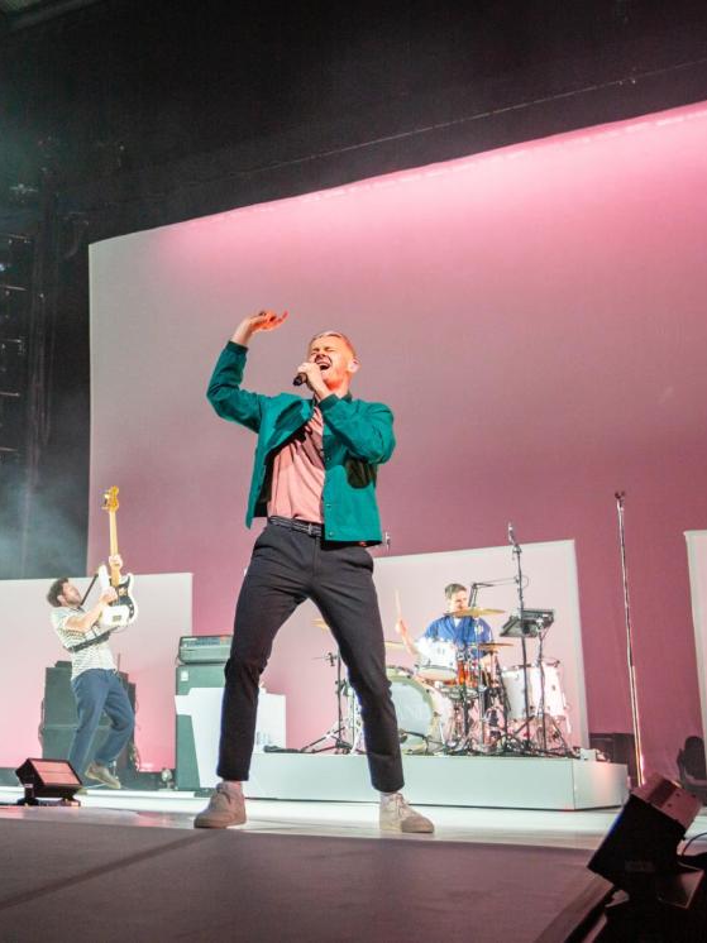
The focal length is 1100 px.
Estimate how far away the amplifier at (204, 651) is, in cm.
800.0
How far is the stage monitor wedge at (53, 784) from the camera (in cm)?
460.5
